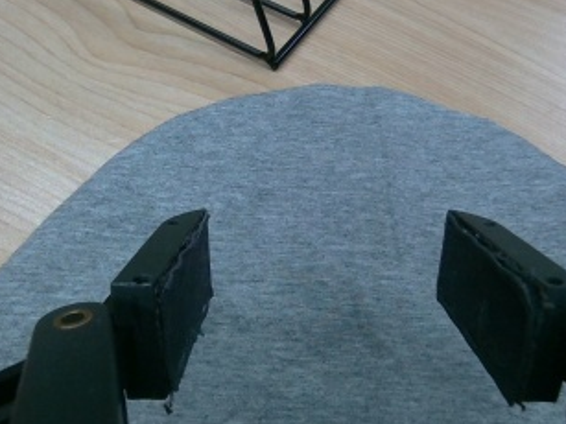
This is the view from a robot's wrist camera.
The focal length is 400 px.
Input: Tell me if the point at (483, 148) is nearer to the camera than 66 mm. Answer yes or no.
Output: no
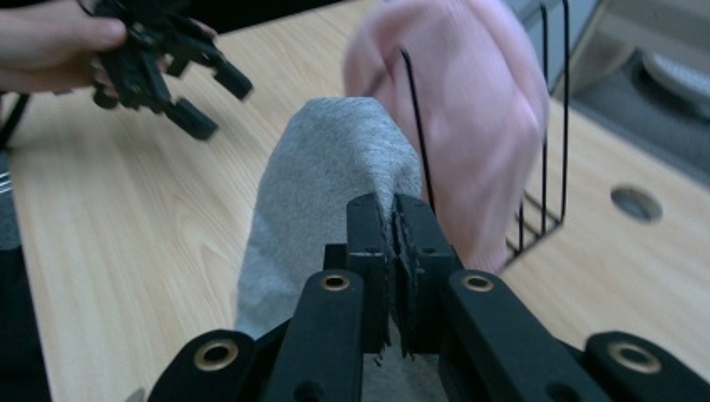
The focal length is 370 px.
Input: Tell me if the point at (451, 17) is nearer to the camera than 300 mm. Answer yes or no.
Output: yes
